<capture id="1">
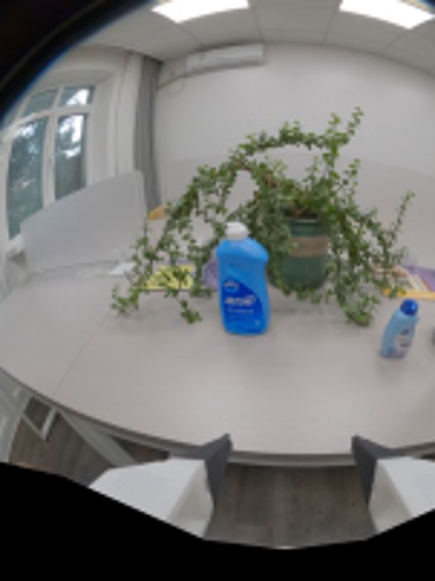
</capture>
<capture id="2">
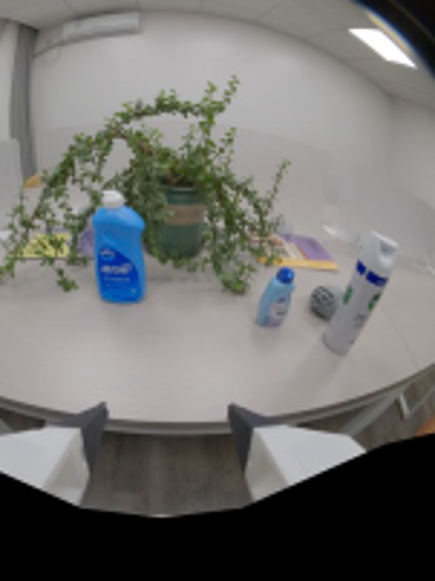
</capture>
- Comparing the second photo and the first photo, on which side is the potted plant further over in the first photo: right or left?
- Right
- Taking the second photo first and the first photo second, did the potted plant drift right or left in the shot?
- Right
